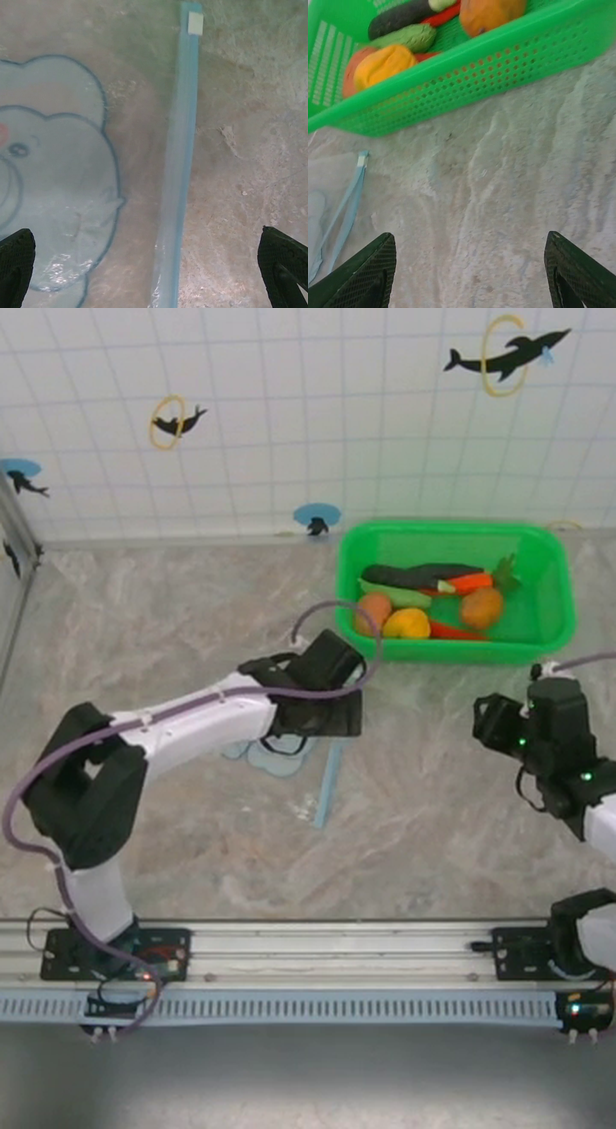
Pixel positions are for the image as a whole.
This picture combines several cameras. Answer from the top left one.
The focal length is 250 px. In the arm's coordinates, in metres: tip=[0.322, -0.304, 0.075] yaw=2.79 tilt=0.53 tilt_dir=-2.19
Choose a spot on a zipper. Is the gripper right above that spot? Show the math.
Zipper: pixel (176, 160)
Going straight down, the gripper lands at: (130, 209)
Error right in the picture ≈ 0.031 m
Error up in the picture ≈ 0.031 m
Picture right, in the arm's axes = (cos(yaw), sin(yaw)) = (cos(2.79), sin(2.79)) = (-0.939, 0.344)
Picture up, in the arm's axes = (-sin(yaw), cos(yaw)) = (-0.344, -0.939)
Move = error right × picture right + error up × picture up = 0.031 × (-0.939, 0.344) + 0.031 × (-0.344, -0.939) = (-0.040, -0.018) m
Goal = tip + move = (0.322, -0.304) + (-0.040, -0.018) = (0.282, -0.322) m
Distance to move = √((-0.040)² + (-0.018)²) = 0.044 m
Lined up (within 0.02 m)? 0.044 ≥ 0.02, so no
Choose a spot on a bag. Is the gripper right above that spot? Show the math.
Bag: pixel (22, 160)
Going straight down, the gripper lands at: (130, 209)
Error right in the picture ≈ -0.067 m
Error up in the picture ≈ 0.031 m
Picture right, in the arm's axes = (cos(yaw), sin(yaw)) = (cos(2.79), sin(2.79)) = (-0.939, 0.344)
Picture up, in the arm's axes = (-sin(yaw), cos(yaw)) = (-0.344, -0.939)
Move = error right × picture right + error up × picture up = -0.067 × (-0.939, 0.344) + 0.031 × (-0.344, -0.939) = (0.052, -0.052) m
Goal = tip + move = (0.322, -0.304) + (0.052, -0.052) = (0.374, -0.356) m
Distance to move = √(0.052² + (-0.052)²) = 0.074 m
Lined up (within 0.02 m)? 0.074 ≥ 0.02, so no
